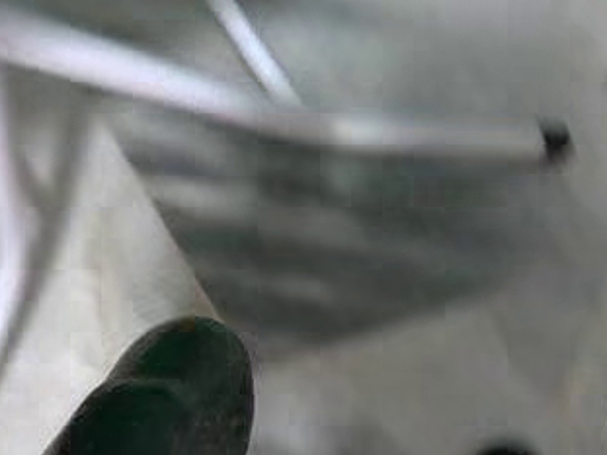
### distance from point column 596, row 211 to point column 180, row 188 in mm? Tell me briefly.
Estimated: 349 millimeters.

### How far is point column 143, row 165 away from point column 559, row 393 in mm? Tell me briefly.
They're about 396 millimeters apart.

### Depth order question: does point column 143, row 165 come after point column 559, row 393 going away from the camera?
yep

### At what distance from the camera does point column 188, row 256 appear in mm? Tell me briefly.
Around 670 millimeters.

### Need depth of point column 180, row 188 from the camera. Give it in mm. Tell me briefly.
688 millimeters.

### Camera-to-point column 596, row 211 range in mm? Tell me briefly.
I'd say 641 millimeters.

